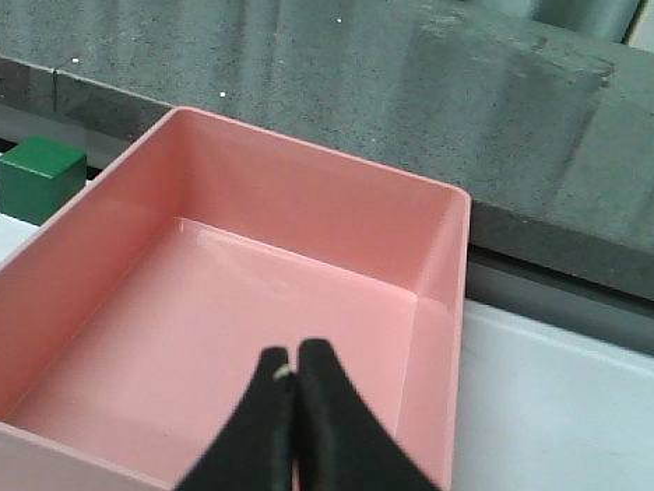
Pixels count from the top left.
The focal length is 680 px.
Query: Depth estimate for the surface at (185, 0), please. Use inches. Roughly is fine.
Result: 31in.
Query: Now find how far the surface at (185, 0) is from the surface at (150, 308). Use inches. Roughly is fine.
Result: roughly 17in
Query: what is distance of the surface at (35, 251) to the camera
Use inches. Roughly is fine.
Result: 14in, roughly.
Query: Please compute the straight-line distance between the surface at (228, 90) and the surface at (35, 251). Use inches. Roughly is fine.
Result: approx 11in
